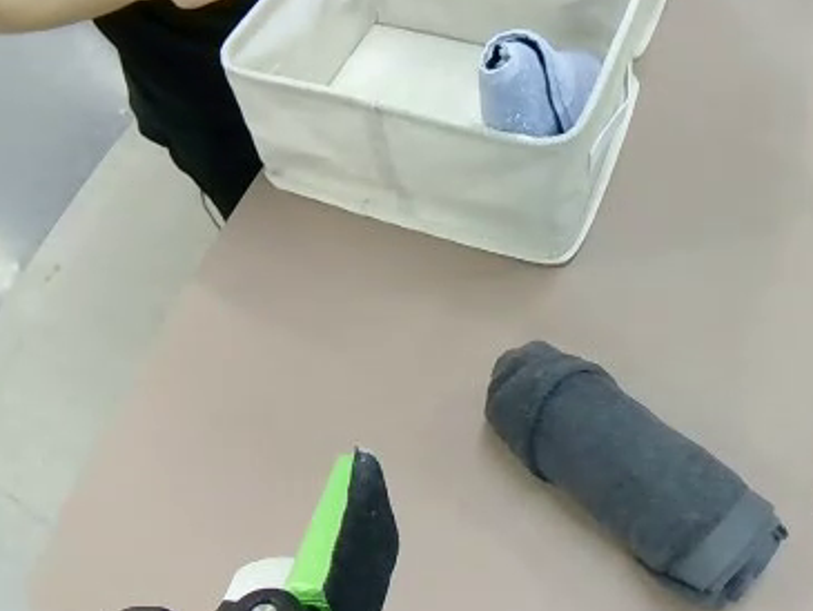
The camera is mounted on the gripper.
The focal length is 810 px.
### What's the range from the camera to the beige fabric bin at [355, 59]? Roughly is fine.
I'd say 74 cm.

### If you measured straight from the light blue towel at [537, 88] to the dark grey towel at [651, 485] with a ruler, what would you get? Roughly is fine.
Somewhere around 28 cm.

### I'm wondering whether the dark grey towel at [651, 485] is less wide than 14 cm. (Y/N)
Y

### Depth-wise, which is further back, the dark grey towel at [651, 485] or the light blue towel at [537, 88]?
The farther one is the light blue towel.

